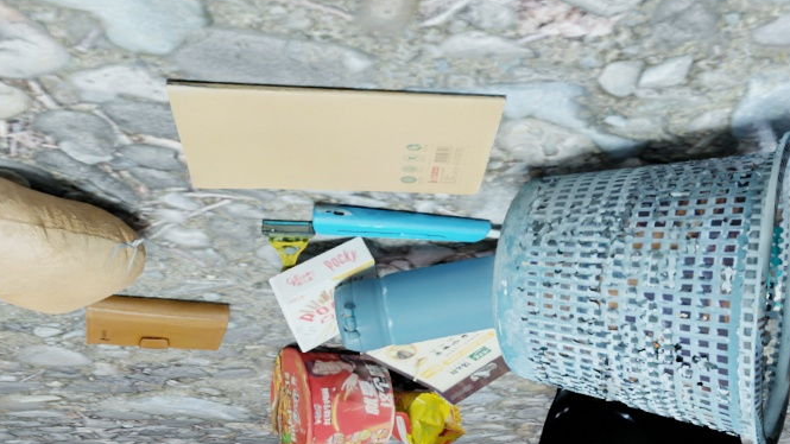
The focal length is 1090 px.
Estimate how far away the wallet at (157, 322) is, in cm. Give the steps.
Edge pixels: (86, 317), (226, 329)
Actual span ≈ 14.0 cm
Span in the image = sqrt((226 - 86)^2 + (329 - 317)^2) = 141 px
Distance = focal length * actual span / span in the image = 1090 * 14.0 / 141 = 108.2 cm
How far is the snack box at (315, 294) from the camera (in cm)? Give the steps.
Edge pixels: (279, 306), (374, 261)
Actual span ≈ 9.4 cm
Span in the image = sqrt((374 - 279)^2 + (306 - 261)^2) = 105 px
Distance = focal length * actual span / span in the image = 1090 * 9.4 / 105 = 97.6 cm
